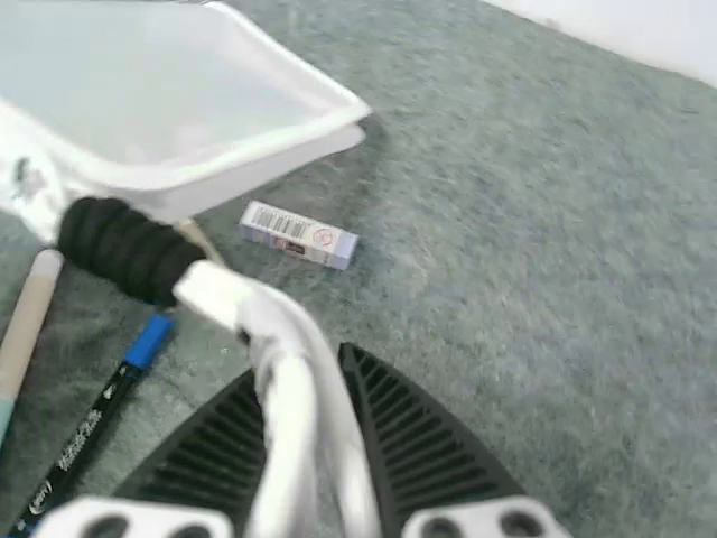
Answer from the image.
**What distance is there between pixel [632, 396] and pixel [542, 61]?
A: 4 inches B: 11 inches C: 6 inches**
B

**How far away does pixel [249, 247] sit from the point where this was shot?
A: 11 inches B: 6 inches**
A

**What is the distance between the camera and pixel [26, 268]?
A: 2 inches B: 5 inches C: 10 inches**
C

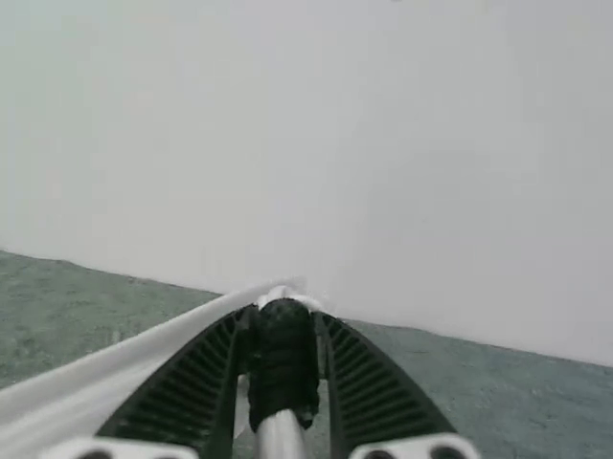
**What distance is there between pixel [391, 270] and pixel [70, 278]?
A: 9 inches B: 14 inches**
B

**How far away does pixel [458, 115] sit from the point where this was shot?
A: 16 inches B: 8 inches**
A

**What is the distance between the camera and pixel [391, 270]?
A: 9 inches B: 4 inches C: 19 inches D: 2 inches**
C

